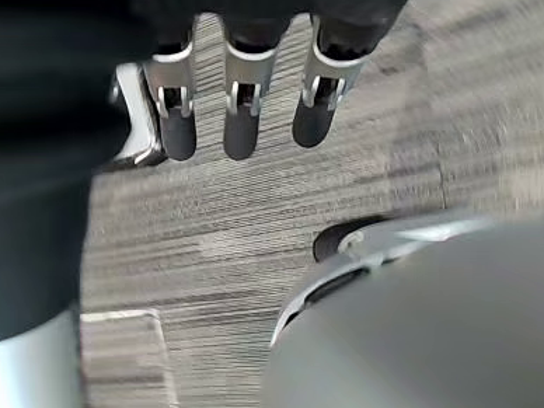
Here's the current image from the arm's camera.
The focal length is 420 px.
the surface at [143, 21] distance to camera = 0.057 m
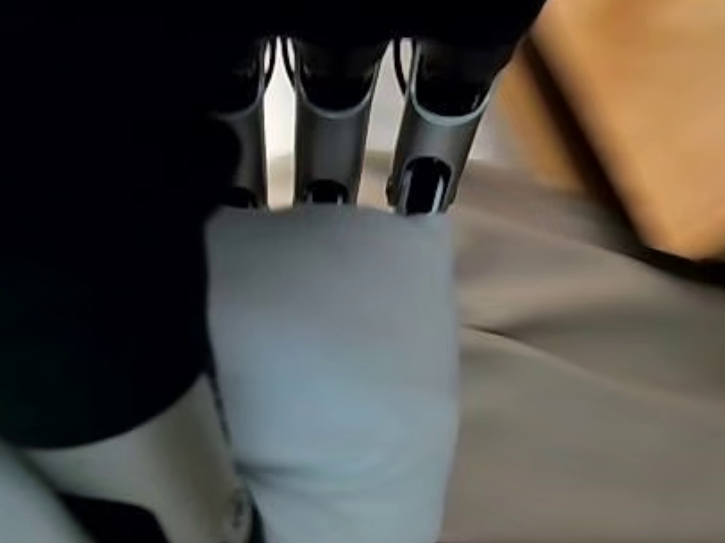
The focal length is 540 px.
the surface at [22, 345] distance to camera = 0.057 m
